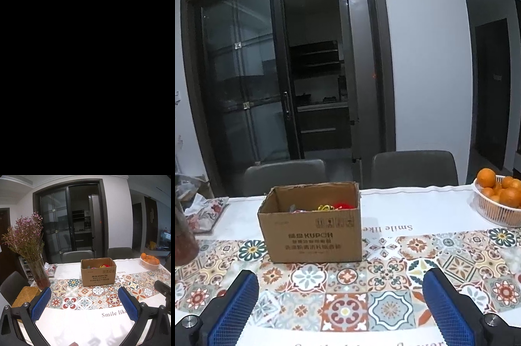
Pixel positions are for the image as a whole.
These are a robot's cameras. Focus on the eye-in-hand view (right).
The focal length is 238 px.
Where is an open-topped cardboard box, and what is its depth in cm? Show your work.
Location: (313, 234)
Endpoints: (259, 226), (361, 221)
Size in the image = sqrt((361 - 259)^2 + (226 - 221)^2) = 102 px
Real size ≈ 23.1 cm
Depth = focal length * real size / size in the image = 238 * 23.1 / 102 = 53.9 cm
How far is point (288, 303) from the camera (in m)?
0.472
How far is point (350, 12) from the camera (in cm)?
133.0
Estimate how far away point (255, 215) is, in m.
0.811
